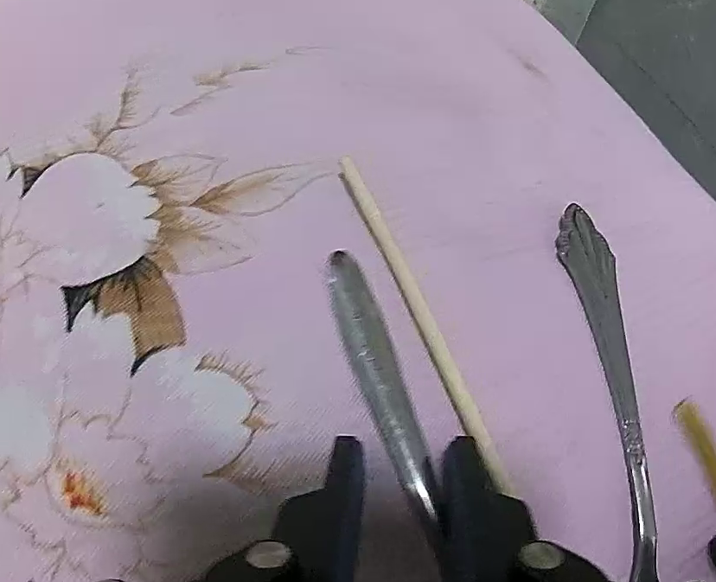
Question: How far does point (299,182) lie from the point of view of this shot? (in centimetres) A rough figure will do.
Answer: 17

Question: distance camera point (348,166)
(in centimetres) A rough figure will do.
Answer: 17

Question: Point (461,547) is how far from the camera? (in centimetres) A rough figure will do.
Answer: 8

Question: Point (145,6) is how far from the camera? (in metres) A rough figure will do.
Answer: 0.22

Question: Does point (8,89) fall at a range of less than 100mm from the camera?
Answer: No.

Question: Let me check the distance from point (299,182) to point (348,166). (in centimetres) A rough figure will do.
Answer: 2

